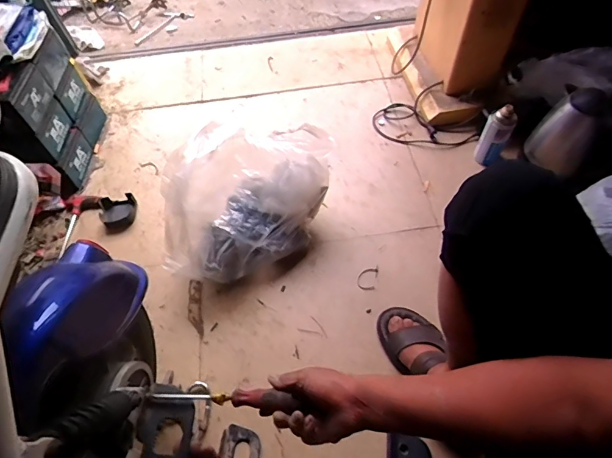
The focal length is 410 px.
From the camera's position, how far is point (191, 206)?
2.803 ft

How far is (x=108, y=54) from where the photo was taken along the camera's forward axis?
1467 mm

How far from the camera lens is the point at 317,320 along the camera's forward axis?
0.89m

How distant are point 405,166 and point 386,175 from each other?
5.9 centimetres

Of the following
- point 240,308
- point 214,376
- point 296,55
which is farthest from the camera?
point 296,55

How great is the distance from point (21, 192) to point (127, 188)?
2.486 ft

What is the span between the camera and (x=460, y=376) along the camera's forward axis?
17.85 inches

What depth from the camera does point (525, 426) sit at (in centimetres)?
39.4

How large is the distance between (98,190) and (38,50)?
0.37 meters

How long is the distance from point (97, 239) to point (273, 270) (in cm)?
46.3

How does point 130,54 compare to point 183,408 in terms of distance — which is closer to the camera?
point 183,408

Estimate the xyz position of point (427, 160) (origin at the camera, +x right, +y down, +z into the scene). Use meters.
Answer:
(0.337, -0.190, 1.126)

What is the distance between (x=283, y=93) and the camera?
1.29 metres

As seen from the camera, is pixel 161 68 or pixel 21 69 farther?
pixel 161 68

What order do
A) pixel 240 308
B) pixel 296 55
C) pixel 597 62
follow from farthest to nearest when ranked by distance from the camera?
pixel 296 55 > pixel 597 62 > pixel 240 308

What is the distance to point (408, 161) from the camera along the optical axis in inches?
44.08

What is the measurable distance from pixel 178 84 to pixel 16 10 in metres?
0.46

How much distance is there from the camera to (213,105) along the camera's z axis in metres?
1.29

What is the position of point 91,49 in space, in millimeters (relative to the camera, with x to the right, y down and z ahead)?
(-797, -668, 1508)

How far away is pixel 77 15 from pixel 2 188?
175.5cm

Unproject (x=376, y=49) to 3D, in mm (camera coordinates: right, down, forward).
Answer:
(242, -620, 1399)

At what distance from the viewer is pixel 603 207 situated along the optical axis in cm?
64.3
